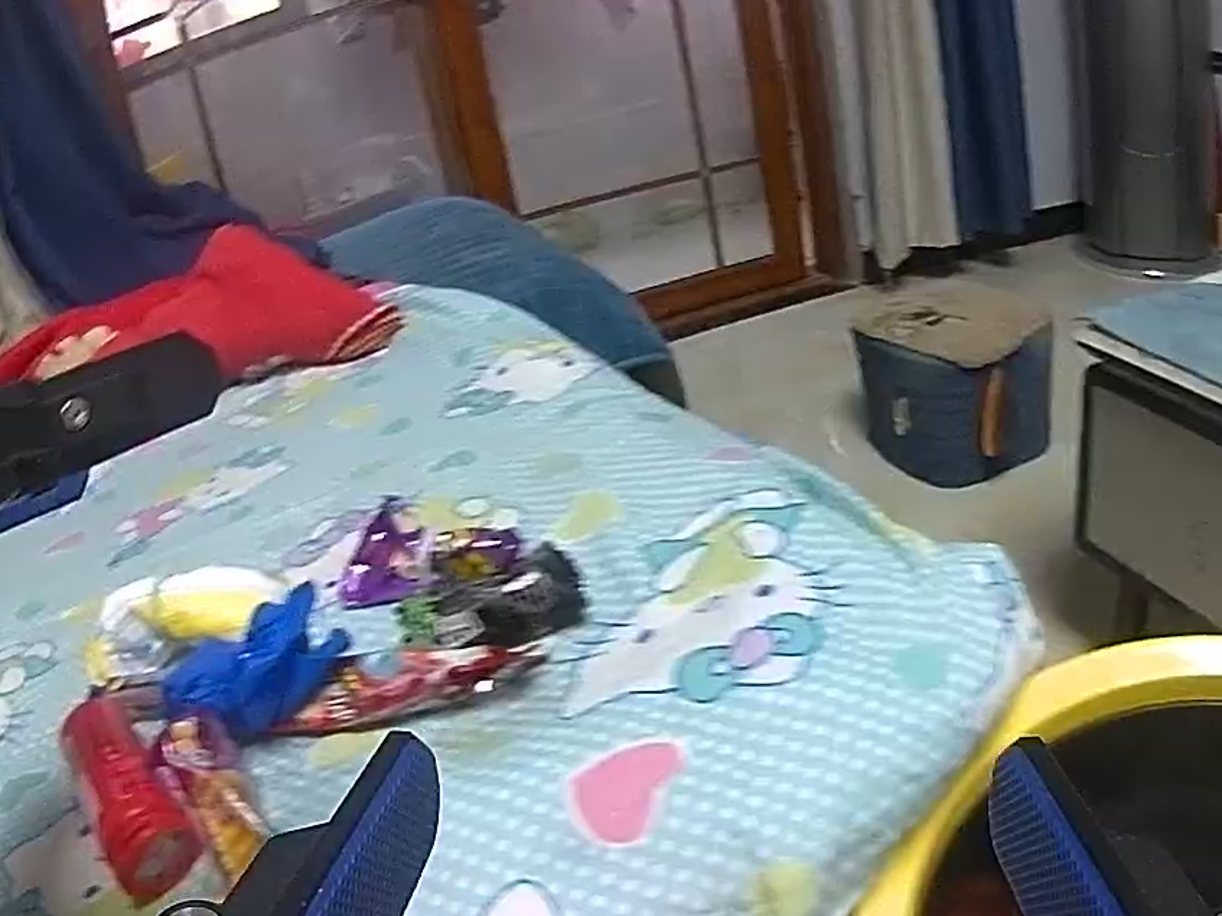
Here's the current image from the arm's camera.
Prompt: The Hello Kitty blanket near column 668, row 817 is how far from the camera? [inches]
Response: 9.4in

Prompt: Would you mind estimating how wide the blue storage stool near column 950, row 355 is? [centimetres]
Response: 30.3cm

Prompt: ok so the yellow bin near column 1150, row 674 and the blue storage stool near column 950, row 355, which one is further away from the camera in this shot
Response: The blue storage stool

